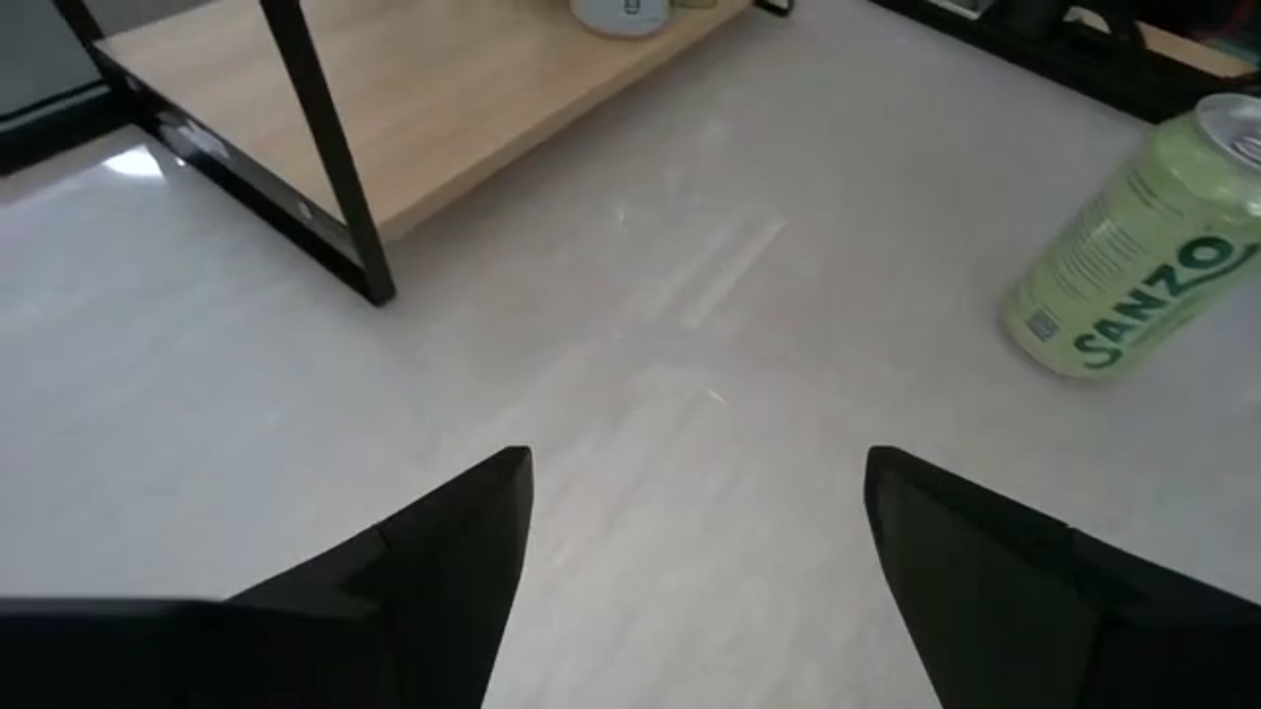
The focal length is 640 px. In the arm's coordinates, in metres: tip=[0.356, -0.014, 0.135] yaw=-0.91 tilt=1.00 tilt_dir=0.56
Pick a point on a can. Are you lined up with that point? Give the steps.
Can: pixel (1153, 253)
Where the gripper would land if it went straight down: (605, 656)
Gap right in the picture ~ 0.202 m
Gap up in the picture ~ 0.133 m
Picture right, in the arm's axes = (cos(yaw), sin(yaw)) = (cos(-0.91), sin(-0.91)) = (0.614, -0.790)
Picture up, in the arm's axes = (-sin(yaw), cos(yaw)) = (0.790, 0.614)
Move = gap right * picture right + gap up * picture up = 0.202 * (0.614, -0.790) + 0.133 * (0.790, 0.614) = (0.229, -0.078) m
Target = tip + move = (0.356, -0.014) + (0.229, -0.078) = (0.585, -0.092) m
Distance to move = sqrt(0.229**2 + (-0.078)**2) = 0.242 m
Lined up (within 0.02 m)? 0.242 >= 0.02, so no
